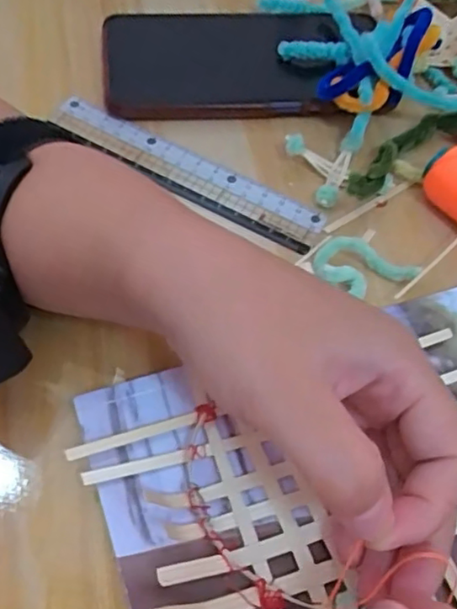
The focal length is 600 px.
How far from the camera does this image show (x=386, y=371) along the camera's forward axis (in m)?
0.183

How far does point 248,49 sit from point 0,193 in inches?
8.63

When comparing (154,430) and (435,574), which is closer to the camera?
(435,574)

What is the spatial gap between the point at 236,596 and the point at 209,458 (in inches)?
2.15

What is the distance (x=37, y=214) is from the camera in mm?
213

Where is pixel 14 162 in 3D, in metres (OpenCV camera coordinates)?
(-0.077, -0.050, 0.224)

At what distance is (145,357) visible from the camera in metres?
0.264

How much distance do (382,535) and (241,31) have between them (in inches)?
12.60

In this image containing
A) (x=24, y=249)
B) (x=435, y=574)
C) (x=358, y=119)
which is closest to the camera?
(x=435, y=574)

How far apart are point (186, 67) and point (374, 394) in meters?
0.275

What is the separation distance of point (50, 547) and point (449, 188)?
0.250 m

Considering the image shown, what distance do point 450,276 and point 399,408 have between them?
134 mm

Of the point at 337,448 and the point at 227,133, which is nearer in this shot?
the point at 337,448

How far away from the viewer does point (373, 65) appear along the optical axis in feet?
1.087

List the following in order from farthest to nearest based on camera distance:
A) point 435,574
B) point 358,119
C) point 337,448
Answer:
1. point 358,119
2. point 435,574
3. point 337,448

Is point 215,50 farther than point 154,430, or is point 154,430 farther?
point 215,50

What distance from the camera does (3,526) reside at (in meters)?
0.225

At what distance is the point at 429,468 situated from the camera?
0.181 metres

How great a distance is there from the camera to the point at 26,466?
0.237 meters

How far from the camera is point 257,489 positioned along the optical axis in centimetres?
23.1

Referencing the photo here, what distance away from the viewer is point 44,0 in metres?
0.394

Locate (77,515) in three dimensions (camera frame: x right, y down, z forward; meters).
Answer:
(-0.059, 0.082, 0.226)

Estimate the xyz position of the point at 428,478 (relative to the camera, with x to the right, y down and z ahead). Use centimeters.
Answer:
(6.2, 5.4, 17.9)
